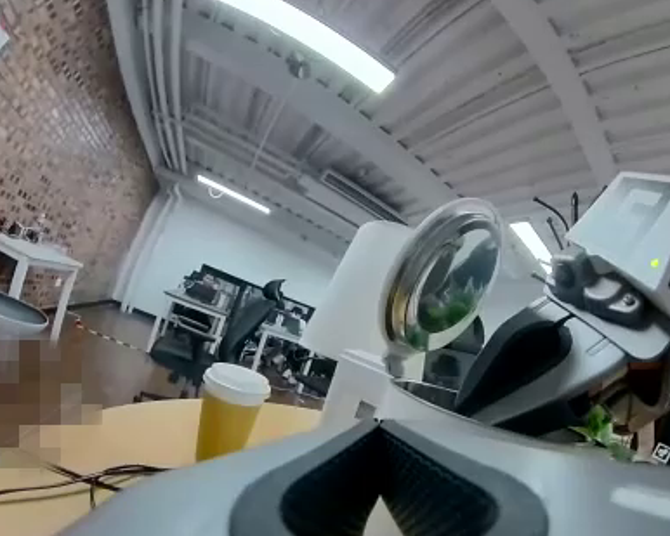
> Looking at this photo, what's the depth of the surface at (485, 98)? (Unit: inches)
67.4in
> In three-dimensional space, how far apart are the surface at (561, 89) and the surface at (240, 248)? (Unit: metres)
4.959m
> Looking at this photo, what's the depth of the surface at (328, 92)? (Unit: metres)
2.247m
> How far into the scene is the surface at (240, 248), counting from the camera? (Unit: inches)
192.2in
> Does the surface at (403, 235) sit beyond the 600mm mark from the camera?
no
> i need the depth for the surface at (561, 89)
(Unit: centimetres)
111.4cm
